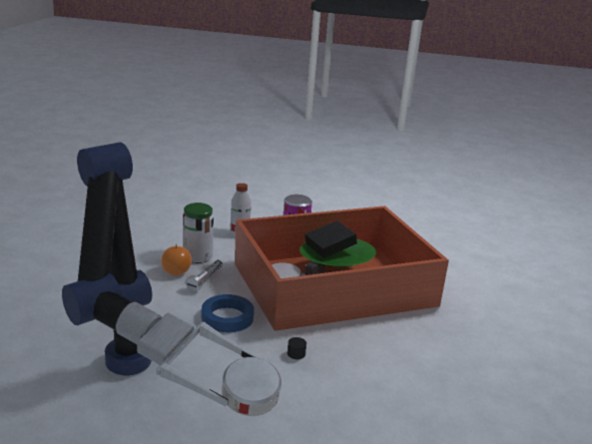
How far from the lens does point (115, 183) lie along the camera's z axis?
1151 mm

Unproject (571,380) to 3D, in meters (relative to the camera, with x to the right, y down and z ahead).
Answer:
(0.535, 0.309, 1.364)

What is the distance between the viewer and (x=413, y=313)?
1.54m

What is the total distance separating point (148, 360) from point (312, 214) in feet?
1.96

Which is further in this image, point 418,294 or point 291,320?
point 418,294

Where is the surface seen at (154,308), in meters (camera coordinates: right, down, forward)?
(-0.309, 0.189, 1.478)

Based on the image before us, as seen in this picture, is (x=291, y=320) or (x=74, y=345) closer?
(x=74, y=345)

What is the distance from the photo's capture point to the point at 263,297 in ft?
4.89

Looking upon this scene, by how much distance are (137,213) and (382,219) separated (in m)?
0.68

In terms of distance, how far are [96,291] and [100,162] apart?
0.23 metres

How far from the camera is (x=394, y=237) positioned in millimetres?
1725

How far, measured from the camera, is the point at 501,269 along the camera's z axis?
176.2cm

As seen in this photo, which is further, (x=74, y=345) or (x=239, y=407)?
(x=74, y=345)

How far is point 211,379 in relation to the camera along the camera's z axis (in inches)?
50.24

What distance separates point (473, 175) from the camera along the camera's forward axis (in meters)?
2.38

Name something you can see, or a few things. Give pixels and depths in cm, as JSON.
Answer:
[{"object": "box", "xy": [330, 238], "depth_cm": 161.8}, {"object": "bottle", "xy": [240, 207], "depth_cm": 177.1}, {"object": "can", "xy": [251, 386], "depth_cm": 96.8}]

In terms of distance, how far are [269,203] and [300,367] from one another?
31.12 inches

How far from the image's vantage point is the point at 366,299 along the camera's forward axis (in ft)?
4.89
